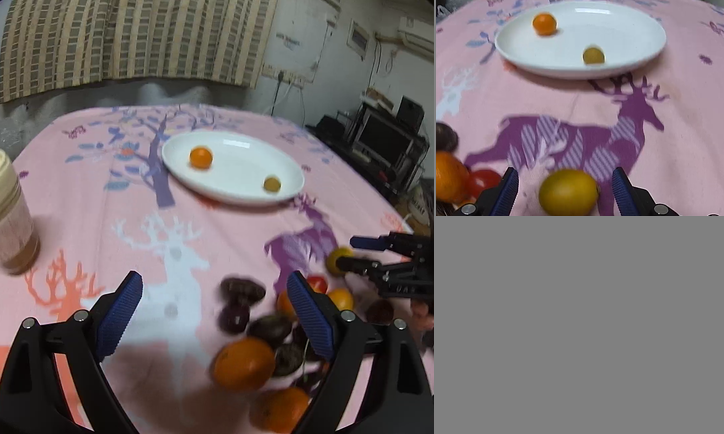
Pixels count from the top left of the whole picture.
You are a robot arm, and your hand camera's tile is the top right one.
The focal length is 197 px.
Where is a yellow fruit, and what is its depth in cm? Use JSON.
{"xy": [568, 194], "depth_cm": 11.8}
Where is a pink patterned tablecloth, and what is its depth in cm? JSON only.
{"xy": [707, 127], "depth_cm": 16.8}
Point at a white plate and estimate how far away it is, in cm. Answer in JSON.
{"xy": [628, 38], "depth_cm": 27.9}
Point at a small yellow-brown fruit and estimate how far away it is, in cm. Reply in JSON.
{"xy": [593, 55], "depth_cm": 21.8}
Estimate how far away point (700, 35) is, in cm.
29.9
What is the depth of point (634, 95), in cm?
20.6
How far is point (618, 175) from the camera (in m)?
0.108
